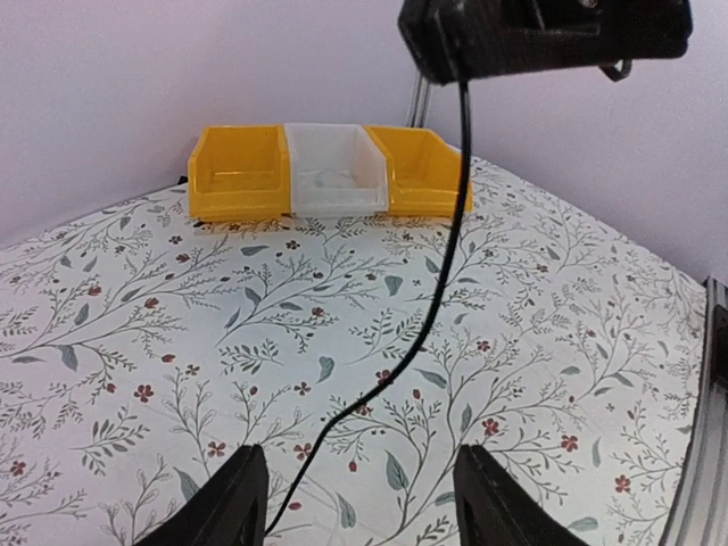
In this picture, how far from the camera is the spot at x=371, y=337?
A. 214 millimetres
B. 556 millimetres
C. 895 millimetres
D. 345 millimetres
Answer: D. 345 millimetres
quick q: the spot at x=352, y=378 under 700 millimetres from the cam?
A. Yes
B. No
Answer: A. Yes
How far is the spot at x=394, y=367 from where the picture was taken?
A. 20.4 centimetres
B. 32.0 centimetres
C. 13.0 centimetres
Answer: B. 32.0 centimetres
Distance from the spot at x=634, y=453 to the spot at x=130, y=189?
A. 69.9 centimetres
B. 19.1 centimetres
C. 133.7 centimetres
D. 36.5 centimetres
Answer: A. 69.9 centimetres
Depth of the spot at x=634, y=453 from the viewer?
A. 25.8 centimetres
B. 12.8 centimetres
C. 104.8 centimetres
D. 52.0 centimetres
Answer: A. 25.8 centimetres
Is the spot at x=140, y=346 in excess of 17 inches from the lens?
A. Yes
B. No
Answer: B. No
